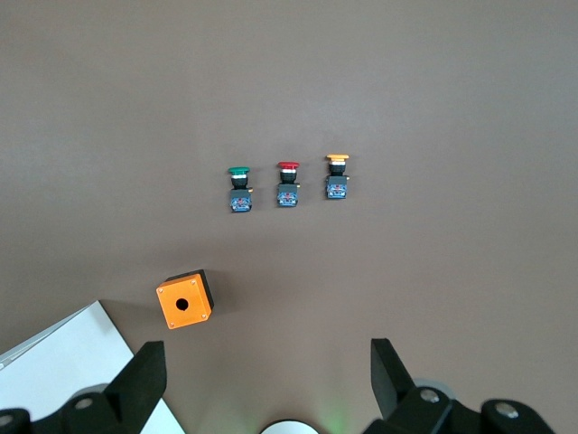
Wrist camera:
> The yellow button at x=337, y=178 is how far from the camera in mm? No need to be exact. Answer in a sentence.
The z-distance from the camera to the yellow button at x=337, y=178 is 622 millimeters.
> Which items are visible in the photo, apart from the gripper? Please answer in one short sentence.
The photo shows three small parts with green, red and yellow caps, an orange block with a black side, a flat-sided white object and part of a round white object.
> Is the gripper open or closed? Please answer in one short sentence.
The gripper is open.
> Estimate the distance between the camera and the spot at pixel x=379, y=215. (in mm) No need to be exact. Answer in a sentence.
The camera is separated from the spot at pixel x=379, y=215 by 660 millimeters.
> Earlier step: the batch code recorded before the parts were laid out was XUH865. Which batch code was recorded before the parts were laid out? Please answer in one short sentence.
The recorded batch code was XUH865.
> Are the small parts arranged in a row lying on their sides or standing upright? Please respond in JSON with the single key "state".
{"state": "lying on their sides"}
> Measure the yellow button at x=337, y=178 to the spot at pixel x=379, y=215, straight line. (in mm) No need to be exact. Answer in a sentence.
The distance from the yellow button at x=337, y=178 to the spot at pixel x=379, y=215 is 114 millimeters.
